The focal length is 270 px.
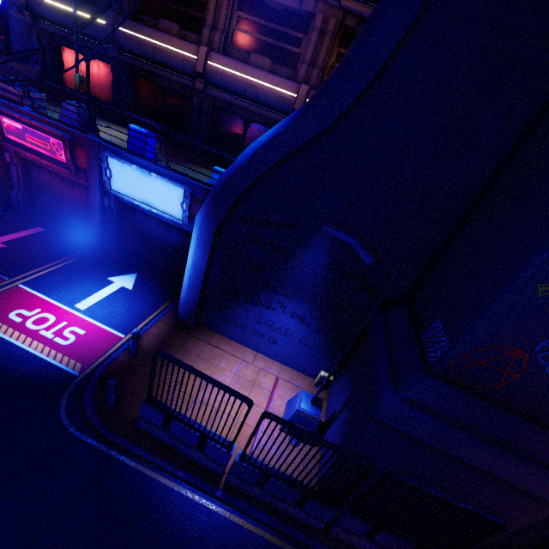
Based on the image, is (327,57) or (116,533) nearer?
(116,533)

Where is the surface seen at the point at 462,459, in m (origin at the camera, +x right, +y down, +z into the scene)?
(3.56, 3.49, 5.18)

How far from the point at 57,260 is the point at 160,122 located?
31.7 feet

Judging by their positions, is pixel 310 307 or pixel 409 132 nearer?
pixel 409 132

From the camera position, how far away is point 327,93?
6.15 meters

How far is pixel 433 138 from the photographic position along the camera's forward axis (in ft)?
20.4

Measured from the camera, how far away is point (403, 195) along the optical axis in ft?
22.6

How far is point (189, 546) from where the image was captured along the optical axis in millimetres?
5719

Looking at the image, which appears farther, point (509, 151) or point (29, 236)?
point (29, 236)

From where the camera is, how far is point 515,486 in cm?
548

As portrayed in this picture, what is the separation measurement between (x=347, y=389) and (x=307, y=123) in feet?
24.0

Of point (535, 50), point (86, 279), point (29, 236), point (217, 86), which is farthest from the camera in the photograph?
point (217, 86)

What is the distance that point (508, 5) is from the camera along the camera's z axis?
5.09 metres

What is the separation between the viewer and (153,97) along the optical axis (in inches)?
609

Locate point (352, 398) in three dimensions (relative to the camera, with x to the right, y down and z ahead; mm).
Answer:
(2132, 3367, 7457)

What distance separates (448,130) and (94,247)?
13947mm

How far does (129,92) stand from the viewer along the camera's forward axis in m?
15.4

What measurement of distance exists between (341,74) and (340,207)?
293cm

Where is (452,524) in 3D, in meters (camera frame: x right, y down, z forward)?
(3.59, 5.04, 5.54)

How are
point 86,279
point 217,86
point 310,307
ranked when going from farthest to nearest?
point 217,86
point 86,279
point 310,307

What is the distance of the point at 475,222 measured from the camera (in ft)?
20.2

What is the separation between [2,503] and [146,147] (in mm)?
11022

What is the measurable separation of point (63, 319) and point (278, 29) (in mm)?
15048
